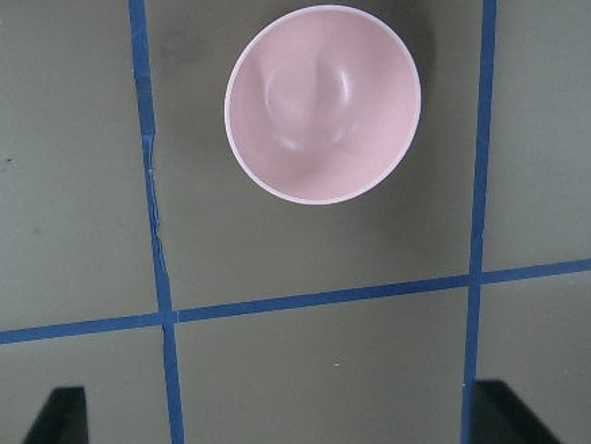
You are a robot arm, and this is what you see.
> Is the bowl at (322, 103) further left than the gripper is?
No.
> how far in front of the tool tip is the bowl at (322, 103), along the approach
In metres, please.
Approximately 0.272 m.
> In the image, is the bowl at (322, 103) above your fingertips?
Yes.
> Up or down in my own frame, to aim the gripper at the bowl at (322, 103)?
Up.
